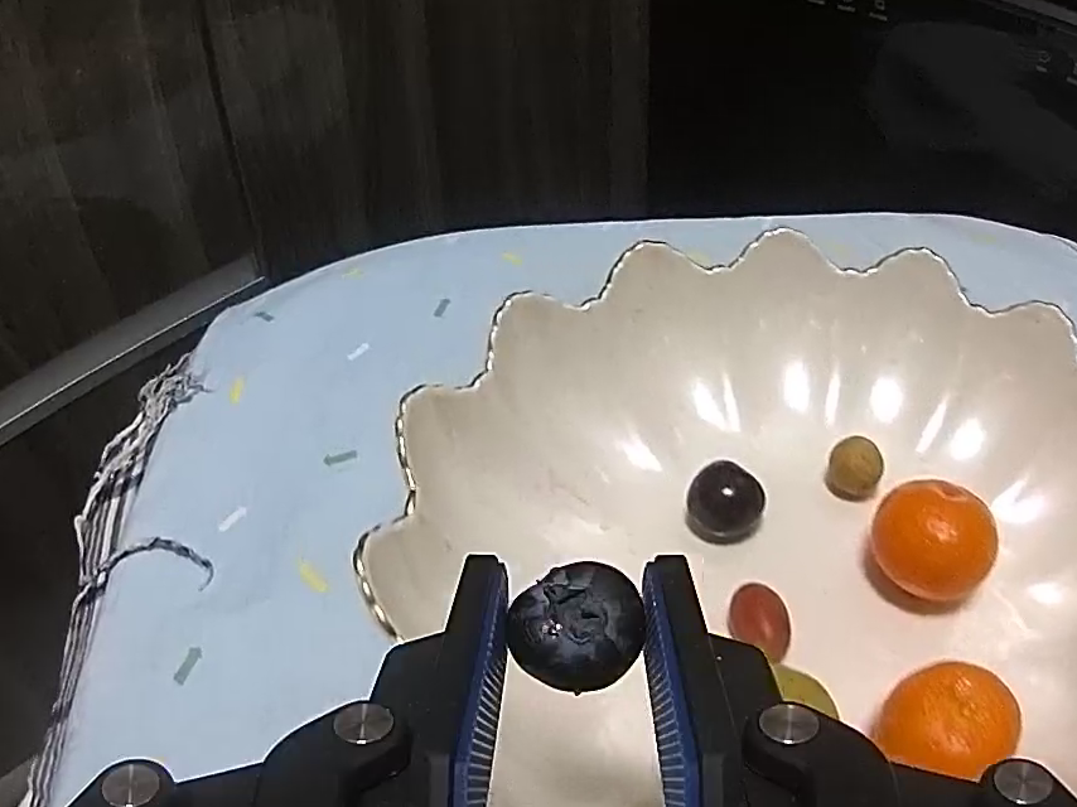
Q1. Which way in the image, up or down, should the robot move the white scalloped bowl at <585, 425> to put it at the blueberry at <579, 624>?
A1. down

Q2. Is the blueberry narrow enough to fit between the fingers when they open to 3.2 cm?
A2. Yes

Q3. The blueberry is the target. Does the white scalloped bowl at <585, 425> need to go farther from the camera or closer to it to reach it? Answer with one word.
A3. closer

